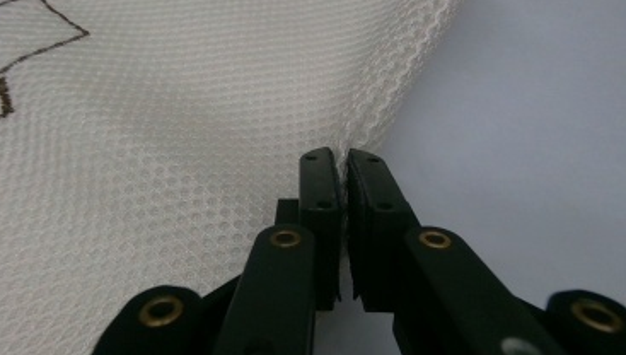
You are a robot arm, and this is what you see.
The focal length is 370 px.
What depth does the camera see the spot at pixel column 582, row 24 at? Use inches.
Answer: 6.8
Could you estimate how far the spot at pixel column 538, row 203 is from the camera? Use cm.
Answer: 12.8
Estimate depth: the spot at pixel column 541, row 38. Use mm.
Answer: 166
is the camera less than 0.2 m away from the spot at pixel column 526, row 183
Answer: yes
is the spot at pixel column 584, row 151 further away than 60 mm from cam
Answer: yes
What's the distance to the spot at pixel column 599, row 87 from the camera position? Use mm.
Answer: 156
